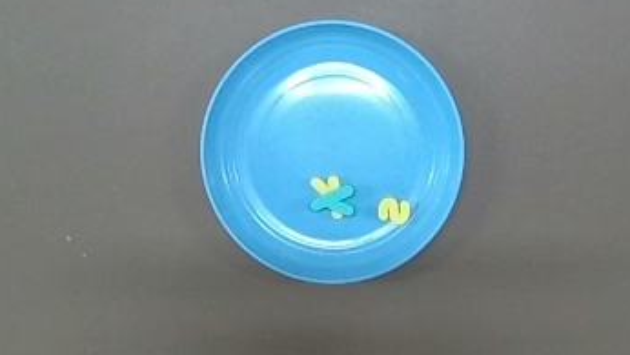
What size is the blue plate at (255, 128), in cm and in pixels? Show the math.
Physical size ≈ 19.7 cm
Opposite edges: (201, 152), (465, 152)
Apparent size = 465 - 201 = 264 px
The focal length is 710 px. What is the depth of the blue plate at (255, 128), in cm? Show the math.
Depth = focal length × physical size / apparent size = 710 × 19.7 / 264 = 53.0 cm
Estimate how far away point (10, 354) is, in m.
0.558
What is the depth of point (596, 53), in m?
0.548
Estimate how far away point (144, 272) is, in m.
0.556
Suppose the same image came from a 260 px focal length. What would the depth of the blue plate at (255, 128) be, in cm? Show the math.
Depth = focal length × physical size / apparent size = 260 × 19.7 / 264 = 19.4 cm
